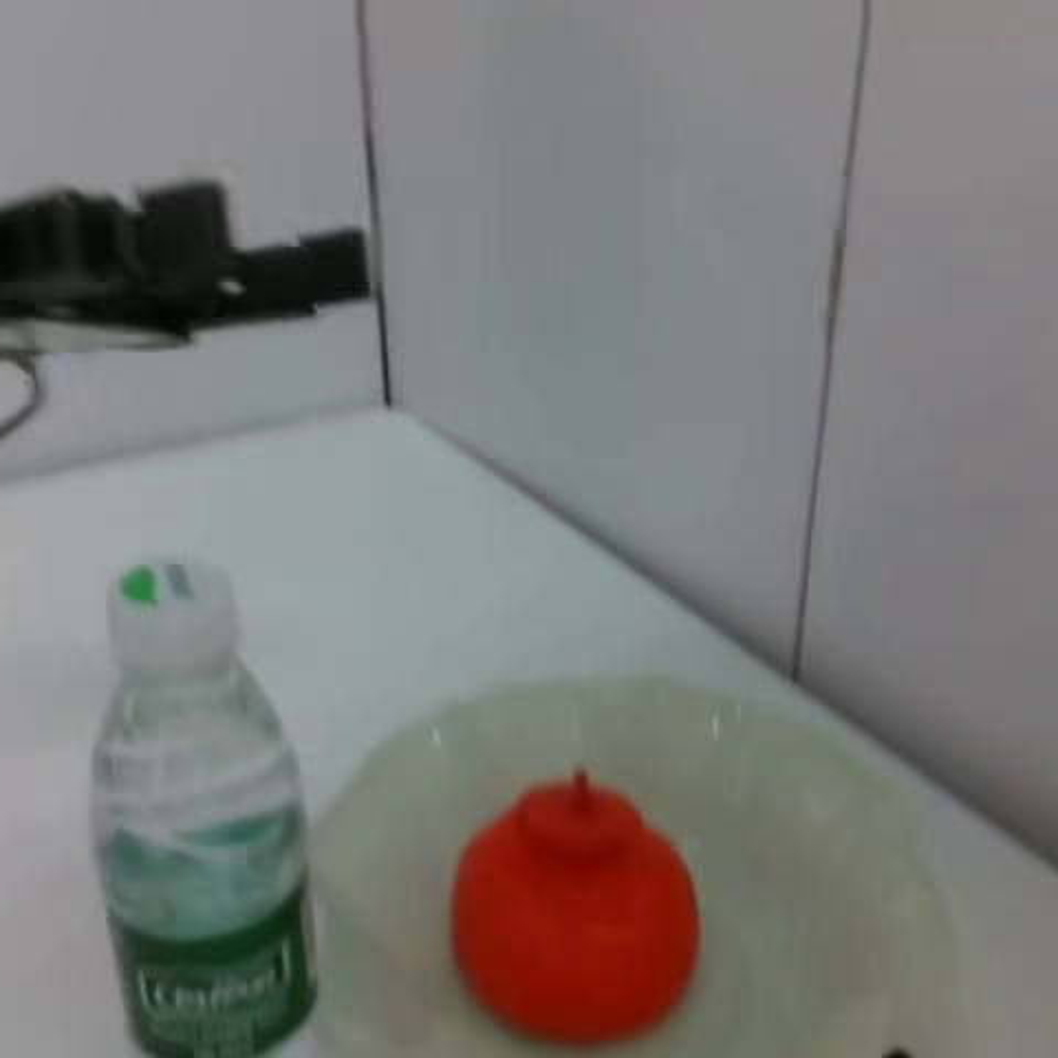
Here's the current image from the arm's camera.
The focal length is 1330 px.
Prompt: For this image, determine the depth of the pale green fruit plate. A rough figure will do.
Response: 0.49 meters

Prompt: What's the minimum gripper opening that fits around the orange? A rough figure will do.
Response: 0.09 meters

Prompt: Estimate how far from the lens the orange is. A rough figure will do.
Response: 0.44 meters

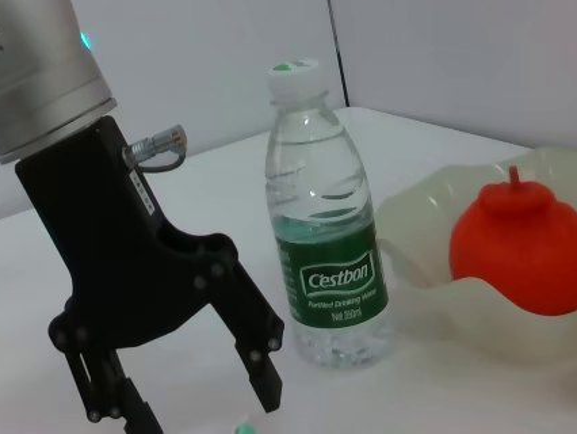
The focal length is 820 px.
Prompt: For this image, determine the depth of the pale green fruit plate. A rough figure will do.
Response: 0.57 meters

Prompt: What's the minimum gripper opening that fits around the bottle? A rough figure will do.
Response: 0.06 meters

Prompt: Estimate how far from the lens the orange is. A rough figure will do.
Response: 0.48 meters

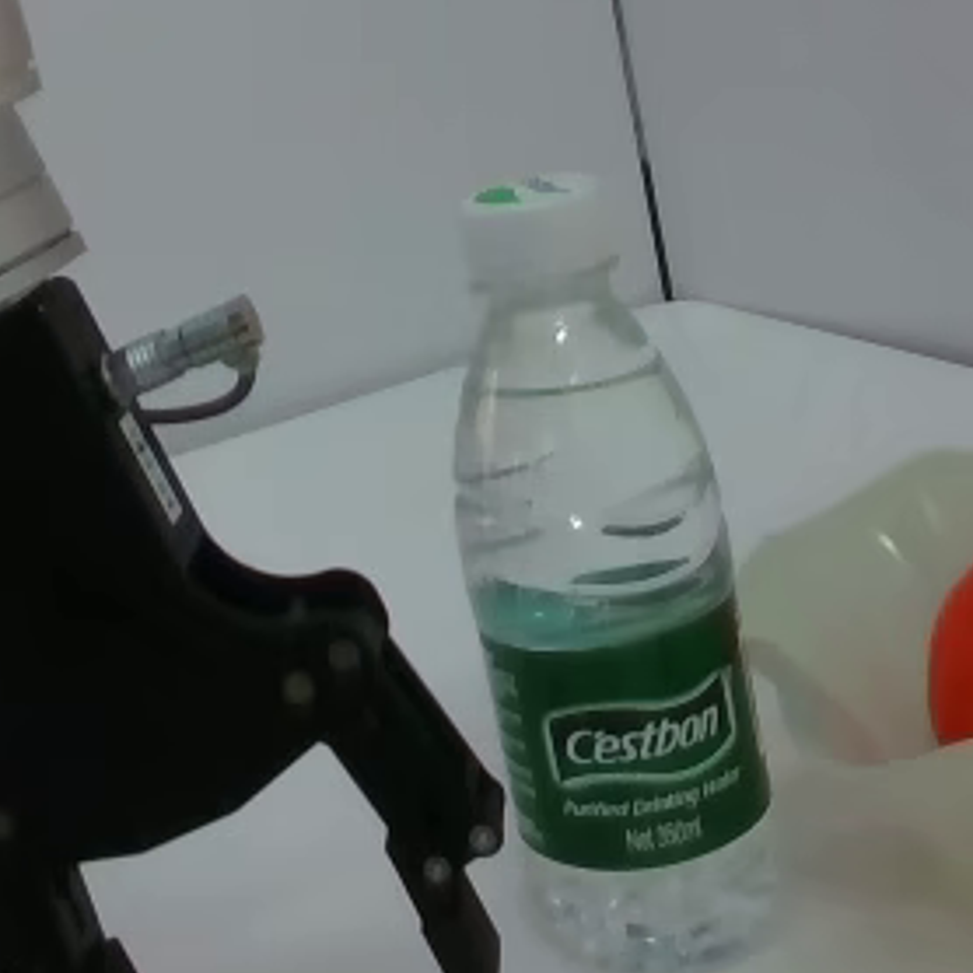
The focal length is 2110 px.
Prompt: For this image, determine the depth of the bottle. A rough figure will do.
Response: 0.45 meters

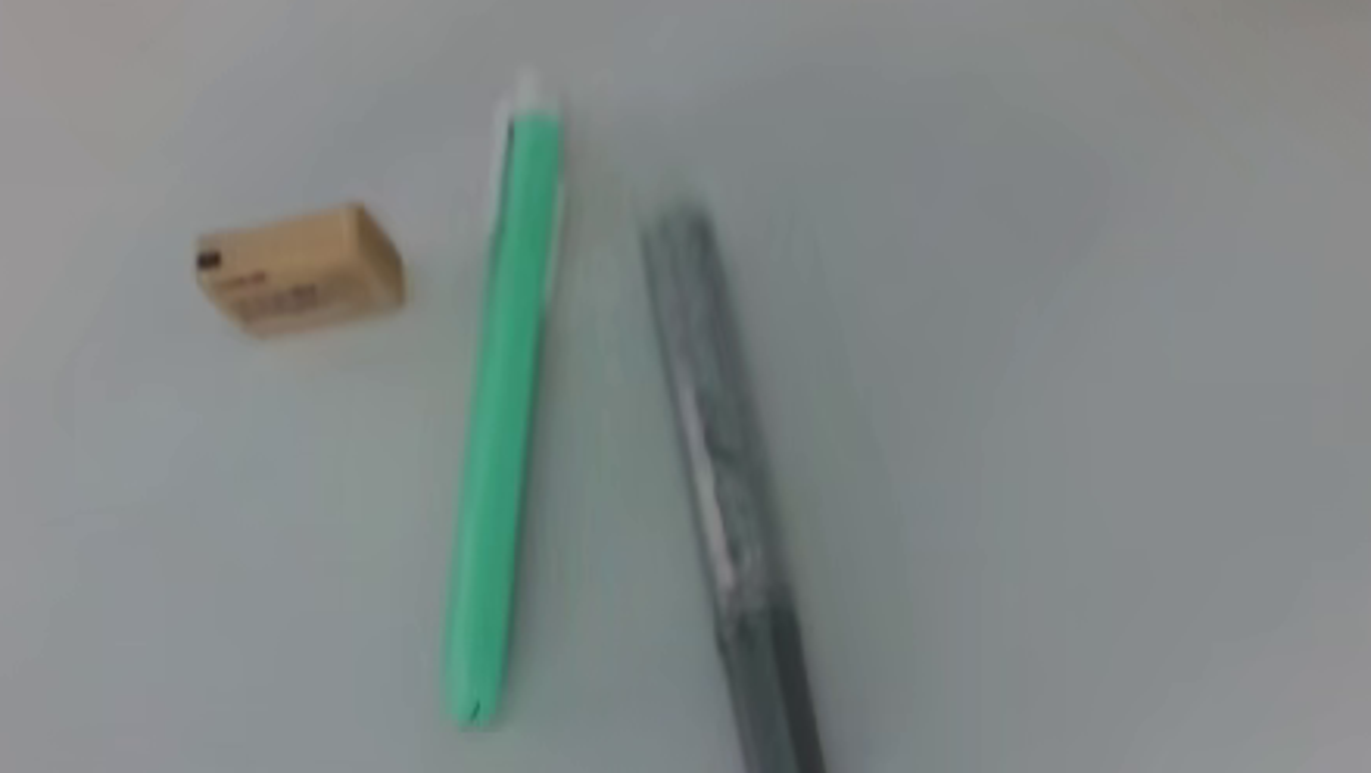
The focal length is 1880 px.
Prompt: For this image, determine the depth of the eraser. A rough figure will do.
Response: 0.34 meters

